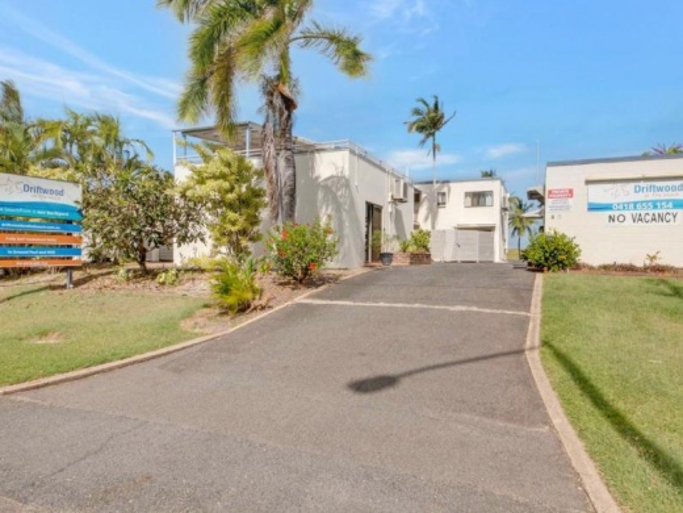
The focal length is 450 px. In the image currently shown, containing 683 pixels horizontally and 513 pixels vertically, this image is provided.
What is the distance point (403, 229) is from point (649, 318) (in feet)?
53.8

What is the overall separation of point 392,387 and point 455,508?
2.32m

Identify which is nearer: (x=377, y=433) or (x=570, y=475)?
(x=570, y=475)

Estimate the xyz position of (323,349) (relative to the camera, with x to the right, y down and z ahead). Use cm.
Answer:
(-26, 138, 674)

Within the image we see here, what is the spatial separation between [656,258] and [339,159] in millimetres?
11058

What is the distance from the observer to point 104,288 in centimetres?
1210

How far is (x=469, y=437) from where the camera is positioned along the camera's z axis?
3881mm

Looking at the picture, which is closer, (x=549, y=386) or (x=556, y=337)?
(x=549, y=386)

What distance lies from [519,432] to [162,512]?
2941 millimetres

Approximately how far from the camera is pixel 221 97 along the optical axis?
13136 millimetres

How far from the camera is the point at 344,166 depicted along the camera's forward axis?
54.3 ft

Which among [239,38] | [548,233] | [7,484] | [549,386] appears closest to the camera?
[7,484]

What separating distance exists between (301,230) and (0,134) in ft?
47.9

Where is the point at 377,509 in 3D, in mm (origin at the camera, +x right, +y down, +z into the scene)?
(225, 1569, 2808)

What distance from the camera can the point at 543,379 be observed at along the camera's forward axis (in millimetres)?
5313

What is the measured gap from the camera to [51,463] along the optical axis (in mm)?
3407

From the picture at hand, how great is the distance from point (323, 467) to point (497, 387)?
8.59ft

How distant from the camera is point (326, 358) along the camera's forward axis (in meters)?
6.30

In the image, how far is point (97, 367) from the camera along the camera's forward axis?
581cm

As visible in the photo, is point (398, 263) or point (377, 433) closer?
point (377, 433)

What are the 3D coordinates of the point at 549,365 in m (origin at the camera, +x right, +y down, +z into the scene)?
(2.66, 1.39, 5.78)

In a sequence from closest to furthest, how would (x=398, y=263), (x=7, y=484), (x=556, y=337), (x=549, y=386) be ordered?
(x=7, y=484) → (x=549, y=386) → (x=556, y=337) → (x=398, y=263)

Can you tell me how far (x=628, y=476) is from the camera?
3105 millimetres
